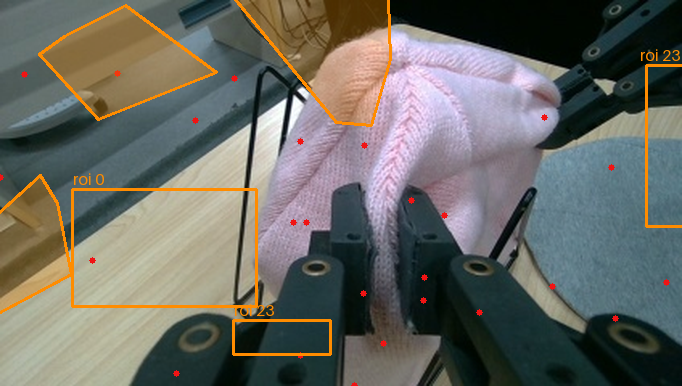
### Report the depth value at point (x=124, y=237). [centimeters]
35.7 cm

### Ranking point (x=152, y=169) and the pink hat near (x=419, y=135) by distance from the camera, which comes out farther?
Point (x=152, y=169)

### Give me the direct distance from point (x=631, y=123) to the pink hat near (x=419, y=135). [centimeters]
41.6 cm

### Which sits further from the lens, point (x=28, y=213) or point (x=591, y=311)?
Point (x=28, y=213)

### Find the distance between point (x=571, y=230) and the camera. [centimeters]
30.2 cm

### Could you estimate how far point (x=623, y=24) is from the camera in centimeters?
17.0 cm

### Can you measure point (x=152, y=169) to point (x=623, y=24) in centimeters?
139.9 cm

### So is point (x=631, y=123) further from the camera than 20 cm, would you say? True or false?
True

